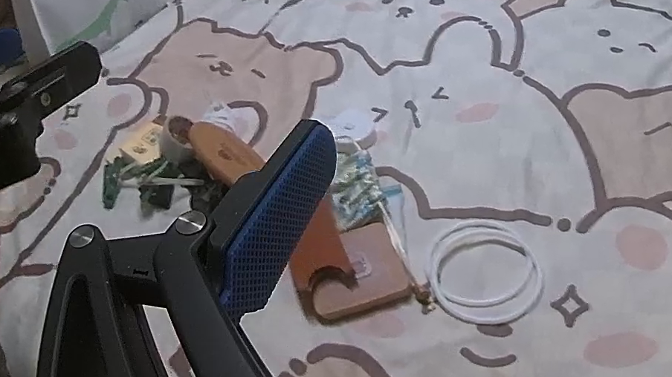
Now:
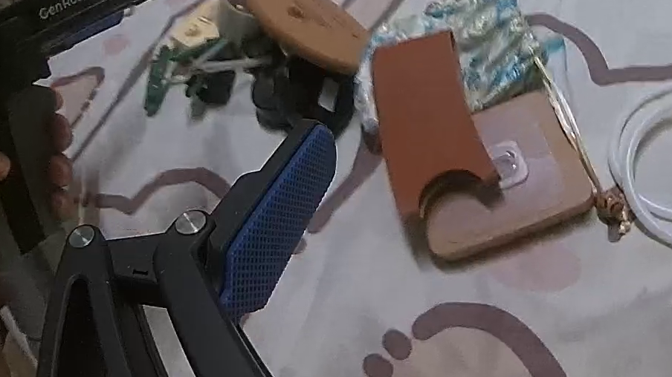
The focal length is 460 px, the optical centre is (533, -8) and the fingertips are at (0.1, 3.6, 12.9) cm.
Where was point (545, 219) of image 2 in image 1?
[383, 296]
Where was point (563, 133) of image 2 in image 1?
[393, 250]
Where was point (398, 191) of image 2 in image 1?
[295, 276]
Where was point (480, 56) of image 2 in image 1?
[345, 196]
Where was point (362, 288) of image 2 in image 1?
[275, 333]
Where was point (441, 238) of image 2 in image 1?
[321, 305]
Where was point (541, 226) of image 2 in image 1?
[381, 301]
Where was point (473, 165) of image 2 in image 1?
[340, 264]
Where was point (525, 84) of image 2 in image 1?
[372, 218]
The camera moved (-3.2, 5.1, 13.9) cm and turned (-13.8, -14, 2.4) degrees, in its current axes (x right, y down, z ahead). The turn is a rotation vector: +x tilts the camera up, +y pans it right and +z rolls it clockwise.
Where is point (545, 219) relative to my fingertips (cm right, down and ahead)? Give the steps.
Match in image 1: (383, 296)
Lens distortion: too large to triangulate
Depth ~ 17.2 cm
Right of the camera ~ 0.5 cm
Down from the camera ~ 9.3 cm
Offset = (right, down, depth) - fingertips = (0.5, 9.3, 17.2) - (0.1, 3.6, 12.9) = (0.4, 5.7, 4.3) cm
Between the fingers? no
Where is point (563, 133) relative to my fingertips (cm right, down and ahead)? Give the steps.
Match in image 1: (393, 250)
Lens distortion: too large to triangulate
Depth ~ 19.9 cm
Right of the camera ~ 1.3 cm
Down from the camera ~ 6.4 cm
Offset = (right, down, depth) - fingertips = (1.3, 6.4, 19.9) - (0.1, 3.6, 12.9) = (1.2, 2.8, 7.0) cm
Between the fingers? no
